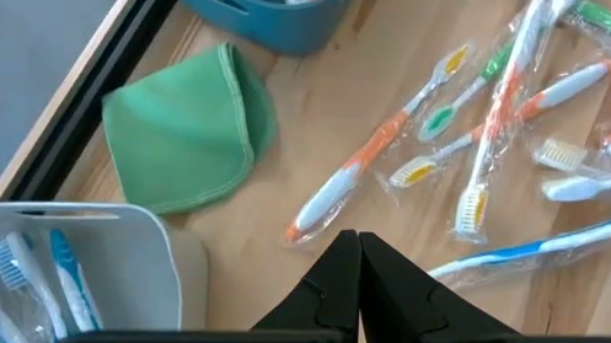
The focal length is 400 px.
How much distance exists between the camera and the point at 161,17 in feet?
1.021

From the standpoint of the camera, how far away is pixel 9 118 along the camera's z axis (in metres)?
1.252

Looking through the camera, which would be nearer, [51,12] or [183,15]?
[183,15]

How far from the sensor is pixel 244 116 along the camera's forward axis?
0.881 ft

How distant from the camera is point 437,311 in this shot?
0.062m

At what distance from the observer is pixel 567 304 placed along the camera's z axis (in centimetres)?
24.3

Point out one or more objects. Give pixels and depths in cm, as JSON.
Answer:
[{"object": "white bin", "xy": [138, 271], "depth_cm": 25.8}]

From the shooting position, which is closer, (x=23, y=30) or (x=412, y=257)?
(x=412, y=257)

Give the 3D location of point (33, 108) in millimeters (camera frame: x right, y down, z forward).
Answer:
(-833, -191, 1254)

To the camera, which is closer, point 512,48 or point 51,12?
point 512,48

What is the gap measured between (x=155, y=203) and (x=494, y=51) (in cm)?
26.0

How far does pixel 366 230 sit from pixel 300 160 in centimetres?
6.7

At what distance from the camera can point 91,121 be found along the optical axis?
29.0 centimetres

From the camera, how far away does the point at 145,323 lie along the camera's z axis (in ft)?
0.833

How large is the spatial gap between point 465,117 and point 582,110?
8.2 cm

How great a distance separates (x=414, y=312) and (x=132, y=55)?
0.299 metres

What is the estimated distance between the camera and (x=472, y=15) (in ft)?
0.968

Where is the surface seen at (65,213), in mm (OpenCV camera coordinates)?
(-139, 25, 235)
